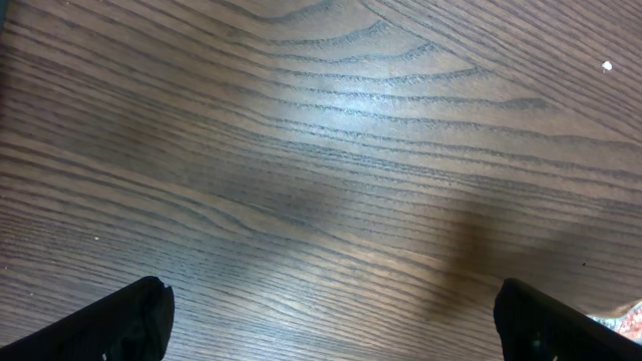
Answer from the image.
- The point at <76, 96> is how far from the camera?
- 160 millimeters
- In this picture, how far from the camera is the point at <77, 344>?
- 63 millimeters
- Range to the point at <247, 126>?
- 177 millimeters
